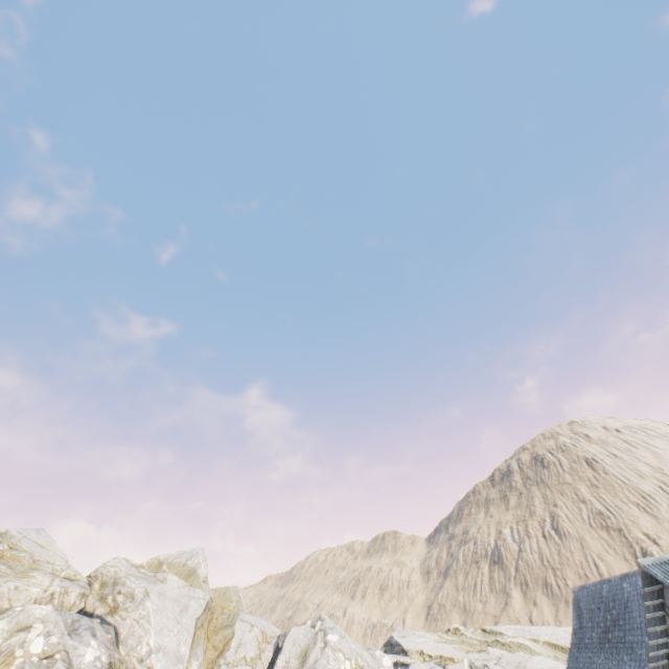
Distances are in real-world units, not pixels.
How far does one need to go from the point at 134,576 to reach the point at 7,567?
6.34 m

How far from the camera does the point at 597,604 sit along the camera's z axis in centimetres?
1558

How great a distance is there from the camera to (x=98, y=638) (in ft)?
54.4

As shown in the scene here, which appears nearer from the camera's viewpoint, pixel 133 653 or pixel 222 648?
pixel 133 653

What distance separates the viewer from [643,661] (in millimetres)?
12375

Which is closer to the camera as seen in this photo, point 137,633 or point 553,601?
point 137,633

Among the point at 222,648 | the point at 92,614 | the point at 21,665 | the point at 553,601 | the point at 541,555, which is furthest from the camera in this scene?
the point at 541,555

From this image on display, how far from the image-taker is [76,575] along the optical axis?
20.2 meters

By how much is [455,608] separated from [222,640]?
65.3 m

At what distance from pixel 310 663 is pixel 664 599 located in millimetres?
17042

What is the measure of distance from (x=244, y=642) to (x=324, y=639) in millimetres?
5034

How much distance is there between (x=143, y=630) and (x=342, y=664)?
10.8 metres

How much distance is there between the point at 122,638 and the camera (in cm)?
1731

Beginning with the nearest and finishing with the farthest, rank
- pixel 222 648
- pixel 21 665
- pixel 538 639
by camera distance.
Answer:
pixel 21 665
pixel 222 648
pixel 538 639

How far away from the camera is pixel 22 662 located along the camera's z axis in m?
13.9

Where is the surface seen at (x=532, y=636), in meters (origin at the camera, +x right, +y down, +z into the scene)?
(16.56, 25.22, 27.97)

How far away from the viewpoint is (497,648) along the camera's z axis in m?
27.5

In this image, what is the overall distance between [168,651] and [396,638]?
70.2ft

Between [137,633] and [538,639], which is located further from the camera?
[538,639]

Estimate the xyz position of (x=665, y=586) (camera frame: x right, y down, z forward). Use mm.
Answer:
(11390, 8691, 11516)

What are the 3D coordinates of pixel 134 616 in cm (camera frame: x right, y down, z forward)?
(-1091, 1536, 1823)

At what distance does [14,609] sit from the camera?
15500 mm

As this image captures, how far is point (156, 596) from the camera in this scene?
19.4m
